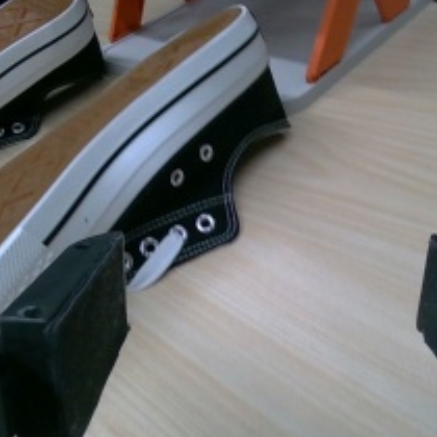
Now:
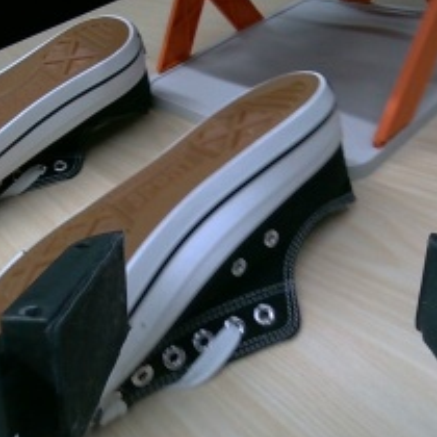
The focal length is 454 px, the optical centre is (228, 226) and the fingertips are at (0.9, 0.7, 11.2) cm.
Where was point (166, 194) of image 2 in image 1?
[105, 115]
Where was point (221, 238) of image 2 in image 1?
[158, 147]
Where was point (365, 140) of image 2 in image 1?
[299, 78]
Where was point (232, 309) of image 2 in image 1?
[174, 218]
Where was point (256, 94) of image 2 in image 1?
[189, 32]
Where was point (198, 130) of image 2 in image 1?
[138, 67]
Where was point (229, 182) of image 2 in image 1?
[162, 97]
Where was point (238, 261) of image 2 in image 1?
[176, 171]
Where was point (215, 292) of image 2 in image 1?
[155, 199]
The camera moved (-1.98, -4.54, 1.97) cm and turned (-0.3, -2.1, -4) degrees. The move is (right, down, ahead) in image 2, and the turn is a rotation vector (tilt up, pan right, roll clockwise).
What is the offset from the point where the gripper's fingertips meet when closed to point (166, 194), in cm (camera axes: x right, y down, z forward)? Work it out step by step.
Same point in image 1: (105, 115)
Lens distortion: small
Without the rotation = (105, 115) rotated by (0.3, 2.1, 4) degrees = (131, 106)
Parallax in y = 106 - 194 = -88 px
Pixels from centre = 106 - 226 = -120 px
Depth = (focal length * move down - pixels from centre * move ahead) / parallax = (454 * (-4.54) - (-120) * 1.97) / (-88) = (-2061.16 - (-236.4)) / (-88) = -1824.76 / (-88) = 20.7 cm
Right of the camera = (x - centre x) * depth / focal length = (166 - 228) * 20.7 / 454 = -2.8 cm
Down from the camera = (y - centre y) * depth / focal length = (194 - 226) * 20.7 / 454 = -1.5 cm
Offset = (right, down, depth) - fingertips = (-2.8, -1.5, 20.7) - (0.9, 0.7, 11.2) = (-3.7, -2.2, 9.5) cm
Between the fingers? no
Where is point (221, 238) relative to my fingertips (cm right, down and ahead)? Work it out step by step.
Same point in image 1: (158, 147)
Lens distortion: small
Without the rotation = (158, 147) rotated by (0.3, 2.1, 4) degrees = (181, 141)
Parallax in y = 141 - 238 = -97 px
Pixels from centre = 141 - 226 = -85 px
Depth = (focal length * move down - pixels from centre * move ahead) / parallax = (454 * (-4.54) - (-85) * 1.97) / (-97) = (-2061.16 - (-167.45)) / (-97) = -1893.71 / (-97) = 19.5 cm
Right of the camera = (x - centre x) * depth / focal length = (221 - 228) * 19.5 / 454 = -0.3 cm
Down from the camera = (y - centre y) * depth / focal length = (238 - 226) * 19.5 / 454 = 0.5 cm
Offset = (right, down, depth) - fingertips = (-0.3, 0.5, 19.5) - (0.9, 0.7, 11.2) = (-1.2, -0.2, 8.3) cm
Between the fingers? no
